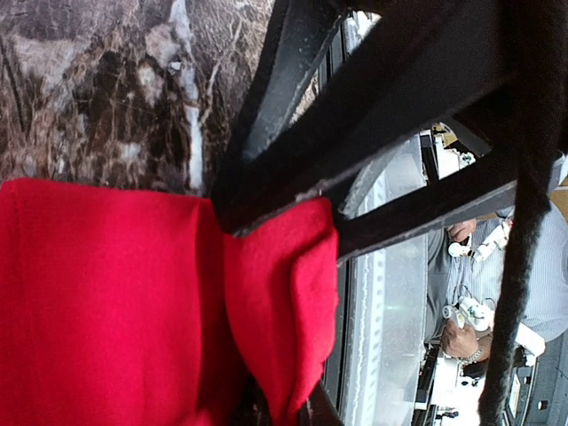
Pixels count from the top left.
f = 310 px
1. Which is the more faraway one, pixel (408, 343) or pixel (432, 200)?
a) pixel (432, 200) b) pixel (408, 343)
b) pixel (408, 343)
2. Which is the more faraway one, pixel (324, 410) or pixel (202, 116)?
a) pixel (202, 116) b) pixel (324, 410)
a) pixel (202, 116)
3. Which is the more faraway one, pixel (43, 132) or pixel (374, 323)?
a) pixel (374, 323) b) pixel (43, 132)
a) pixel (374, 323)
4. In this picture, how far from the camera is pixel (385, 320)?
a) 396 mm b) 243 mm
b) 243 mm
